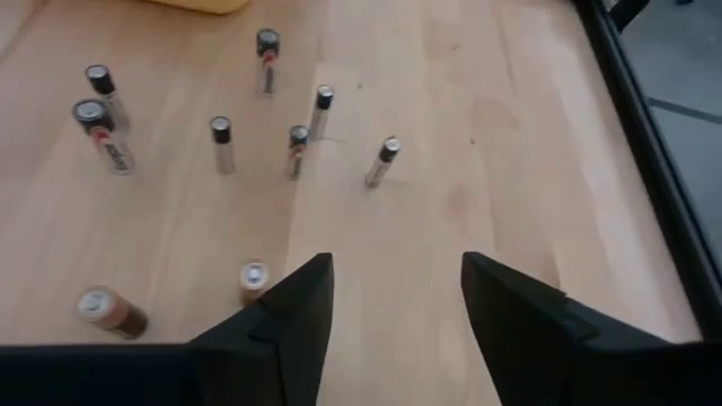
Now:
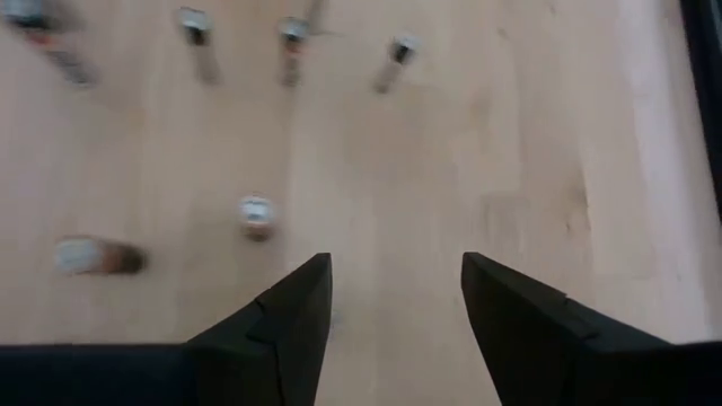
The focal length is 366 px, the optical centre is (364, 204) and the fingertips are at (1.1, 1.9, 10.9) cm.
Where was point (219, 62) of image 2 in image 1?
[235, 158]
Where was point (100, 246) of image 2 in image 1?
[116, 299]
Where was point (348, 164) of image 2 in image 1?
[339, 245]
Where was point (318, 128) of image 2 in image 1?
[315, 214]
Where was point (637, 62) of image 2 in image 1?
[593, 171]
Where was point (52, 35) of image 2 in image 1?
[105, 132]
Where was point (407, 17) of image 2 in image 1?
[393, 127]
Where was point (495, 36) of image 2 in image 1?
[469, 145]
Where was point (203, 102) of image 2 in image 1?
[220, 189]
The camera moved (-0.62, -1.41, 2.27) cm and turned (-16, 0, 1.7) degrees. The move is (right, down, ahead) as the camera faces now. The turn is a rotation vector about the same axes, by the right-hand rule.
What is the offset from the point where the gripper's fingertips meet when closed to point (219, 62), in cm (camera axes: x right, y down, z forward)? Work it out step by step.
In image 1: (235, 158)
Lens distortion: small
With the camera's turn undone = (235, 158) rotated by (16, 0, -1.7) degrees = (222, 52)
Parallax in y = 52 - 62 = -10 px
Pixels from centre = 52 - 204 = -152 px
Depth = (focal length × move down - pixels from centre × move ahead) / parallax = (366 × (-1.41) - (-152) × 2.27) / (-10) = (-516.06 - (-345.04)) / (-10) = -171.02 / (-10) = 17.1 cm
Right of the camera = (x - centre x) × depth / focal length = (219 - 364) × 17.1 / 366 = -6.8 cm
Down from the camera = (y - centre y) × depth / focal length = (62 - 204) × 17.1 / 366 = -6.6 cm
Offset = (right, down, depth) - fingertips = (-6.8, -6.6, 17.1) - (1.1, 1.9, 10.9) = (-7.9, -8.5, 6.2) cm
Is that point where the fingertips would close? no
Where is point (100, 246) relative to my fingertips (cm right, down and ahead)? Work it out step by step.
In image 1: (116, 299)
Lens distortion: small
With the camera's turn undone = (116, 299) rotated by (16, 0, -1.7) degrees = (126, 202)
Parallax in y = 202 - 246 = -44 px
Pixels from centre = 202 - 204 = -2 px
Depth = (focal length × move down - pixels from centre × move ahead) / parallax = (366 × (-1.41) - (-2) × 2.27) / (-44) = (-516.06 - (-4.54)) / (-44) = -511.52 / (-44) = 11.6 cm
Right of the camera = (x - centre x) × depth / focal length = (100 - 364) × 11.6 / 366 = -8.4 cm
Down from the camera = (y - centre y) × depth / focal length = (246 - 204) × 11.6 / 366 = 1.3 cm
Offset = (right, down, depth) - fingertips = (-8.4, 1.3, 11.6) - (1.1, 1.9, 10.9) = (-9.5, -0.6, 0.7) cm
Is that point where the fingertips would close? no
